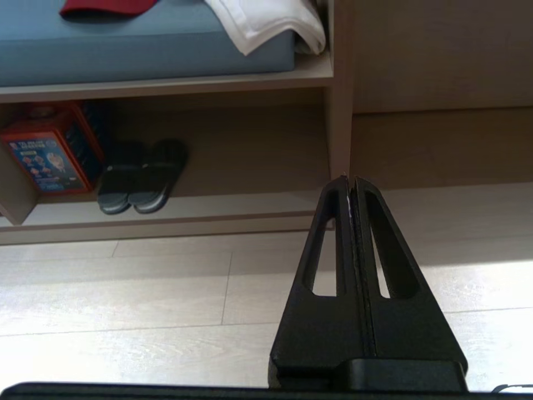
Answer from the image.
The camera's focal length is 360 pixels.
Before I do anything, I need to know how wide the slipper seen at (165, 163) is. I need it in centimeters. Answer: 10.0
